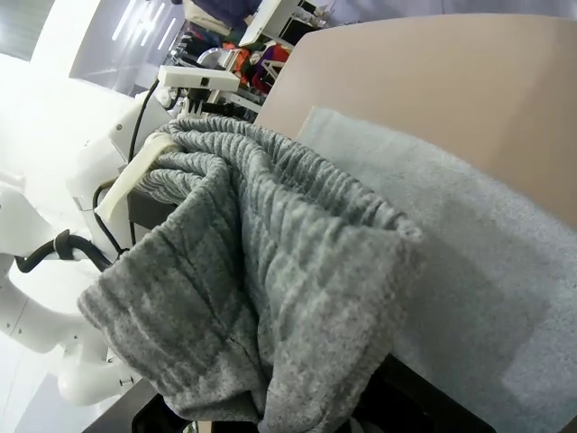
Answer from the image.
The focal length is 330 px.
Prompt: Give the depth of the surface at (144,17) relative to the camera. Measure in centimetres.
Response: 428.3cm

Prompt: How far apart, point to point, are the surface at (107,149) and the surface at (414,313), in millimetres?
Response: 329mm

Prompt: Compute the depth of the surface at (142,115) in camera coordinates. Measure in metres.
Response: 0.297m

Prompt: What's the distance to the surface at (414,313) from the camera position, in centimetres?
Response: 17.2cm

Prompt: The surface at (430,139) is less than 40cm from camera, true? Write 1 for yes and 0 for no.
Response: 1

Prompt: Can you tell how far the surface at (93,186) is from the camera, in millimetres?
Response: 323mm

